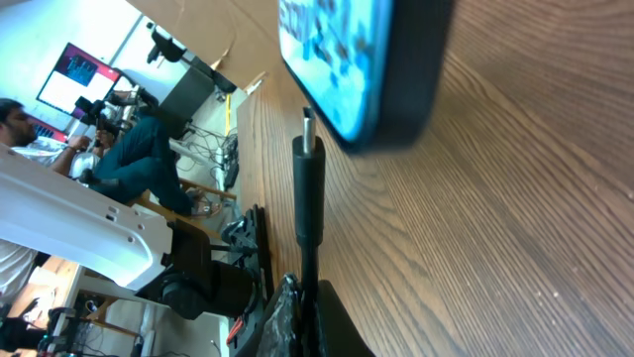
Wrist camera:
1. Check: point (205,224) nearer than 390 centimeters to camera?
Yep
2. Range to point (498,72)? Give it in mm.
350 millimeters
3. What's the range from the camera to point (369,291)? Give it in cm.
34.2 centimeters
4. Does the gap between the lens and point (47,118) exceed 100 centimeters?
Yep
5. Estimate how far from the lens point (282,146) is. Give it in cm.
61.1 centimeters
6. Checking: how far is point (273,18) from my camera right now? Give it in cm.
75.0 centimeters
